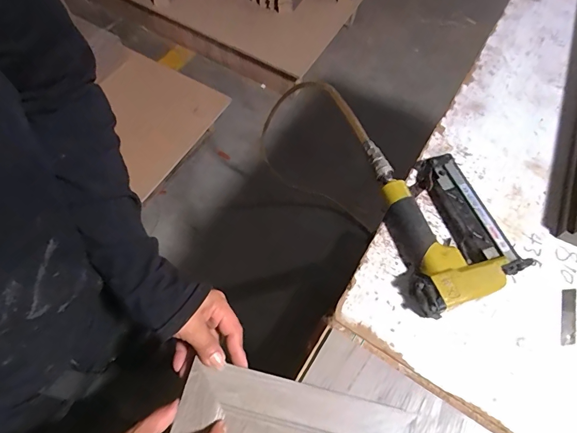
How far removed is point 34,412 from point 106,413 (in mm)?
389

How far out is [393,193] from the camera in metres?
0.500

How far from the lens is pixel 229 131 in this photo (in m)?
1.644

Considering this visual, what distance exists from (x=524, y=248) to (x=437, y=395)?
22.7 centimetres

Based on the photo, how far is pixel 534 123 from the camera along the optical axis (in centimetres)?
60.0

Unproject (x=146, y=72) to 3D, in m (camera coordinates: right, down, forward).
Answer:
(-0.501, -0.509, 1.381)

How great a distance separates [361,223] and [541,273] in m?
0.871

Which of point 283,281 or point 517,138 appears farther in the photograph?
point 283,281

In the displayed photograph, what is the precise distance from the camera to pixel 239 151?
1.647 m

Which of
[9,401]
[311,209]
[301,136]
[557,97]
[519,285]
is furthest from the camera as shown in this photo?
[301,136]

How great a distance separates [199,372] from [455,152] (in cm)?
45.3

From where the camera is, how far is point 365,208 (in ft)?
4.509

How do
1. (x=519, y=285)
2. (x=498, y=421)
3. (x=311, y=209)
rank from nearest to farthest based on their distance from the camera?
(x=498, y=421)
(x=519, y=285)
(x=311, y=209)

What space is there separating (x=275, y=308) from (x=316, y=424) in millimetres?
983

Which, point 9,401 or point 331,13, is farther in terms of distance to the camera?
point 331,13

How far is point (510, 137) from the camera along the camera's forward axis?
1.911ft

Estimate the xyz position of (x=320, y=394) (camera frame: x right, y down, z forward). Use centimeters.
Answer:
(3.3, 18.1, 39.4)

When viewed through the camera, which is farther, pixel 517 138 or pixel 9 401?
pixel 517 138

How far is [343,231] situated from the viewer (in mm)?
1355

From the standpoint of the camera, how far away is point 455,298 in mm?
425

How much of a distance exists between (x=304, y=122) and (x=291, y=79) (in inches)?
6.65

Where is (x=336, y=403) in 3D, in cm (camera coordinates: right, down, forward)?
(4.8, 18.9, 39.1)

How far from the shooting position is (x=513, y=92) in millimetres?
626
